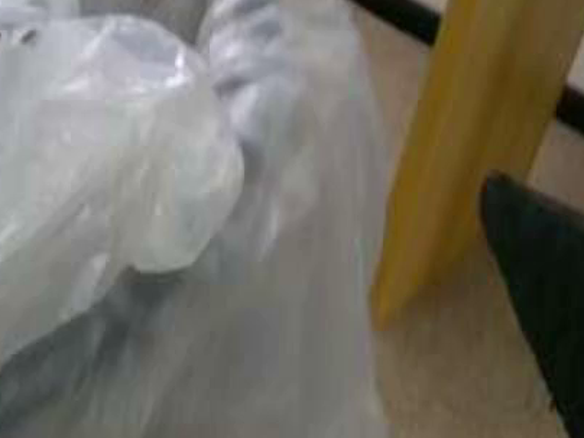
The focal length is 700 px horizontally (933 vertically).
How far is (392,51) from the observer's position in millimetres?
1251

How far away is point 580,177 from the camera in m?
1.060

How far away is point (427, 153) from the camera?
63.1 centimetres

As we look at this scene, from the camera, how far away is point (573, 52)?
2.756 ft

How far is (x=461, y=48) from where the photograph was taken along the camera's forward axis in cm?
58.1
